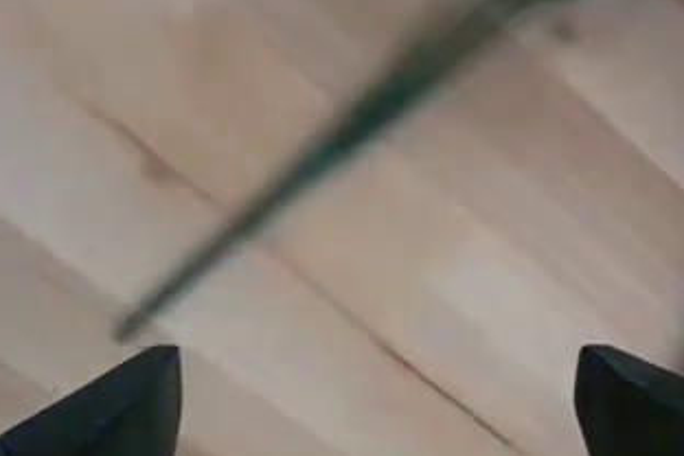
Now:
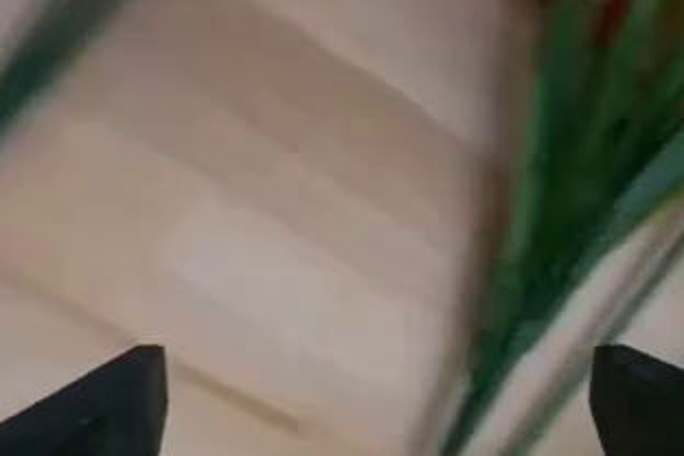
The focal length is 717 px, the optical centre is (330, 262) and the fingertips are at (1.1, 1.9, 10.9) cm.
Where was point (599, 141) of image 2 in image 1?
out of view
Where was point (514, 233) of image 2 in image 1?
out of view
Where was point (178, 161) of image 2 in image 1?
[469, 206]
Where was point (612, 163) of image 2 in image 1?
out of view
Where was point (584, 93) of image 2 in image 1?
out of view
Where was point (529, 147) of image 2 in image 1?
out of view
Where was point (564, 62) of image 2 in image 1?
out of view
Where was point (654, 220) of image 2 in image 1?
out of view
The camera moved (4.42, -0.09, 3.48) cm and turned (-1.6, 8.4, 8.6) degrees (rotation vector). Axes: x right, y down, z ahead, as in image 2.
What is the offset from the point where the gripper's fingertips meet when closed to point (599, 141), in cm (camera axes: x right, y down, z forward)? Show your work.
Match in image 1: out of view, so can't triangulate
Depth ≈ 17.4 cm
Right of the camera = (x − centre x) × depth ÷ focal length = (599 − 330) × 17.4 ÷ 717 = 6.5 cm
Down from the camera = (y − centre y) × depth ÷ focal length = (141 − 262) × 17.4 ÷ 717 = -2.9 cm
Offset = (right, down, depth) − fingertips = (6.5, -2.9, 17.4) − (1.1, 1.9, 10.9) = (5.4, -4.8, 6.5) cm
Between the fingers? no
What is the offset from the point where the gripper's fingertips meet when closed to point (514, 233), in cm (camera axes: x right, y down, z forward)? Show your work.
Match in image 1: out of view, so can't triangulate
Depth ≈ 19.2 cm
Right of the camera = (x − centre x) × depth ÷ focal length = (514 − 330) × 19.2 ÷ 717 = 4.9 cm
Down from the camera = (y − centre y) × depth ÷ focal length = (233 − 262) × 19.2 ÷ 717 = -0.8 cm
Offset = (right, down, depth) − fingertips = (4.9, -0.8, 19.2) − (1.1, 1.9, 10.9) = (3.8, -2.7, 8.3) cm
Between the fingers? no
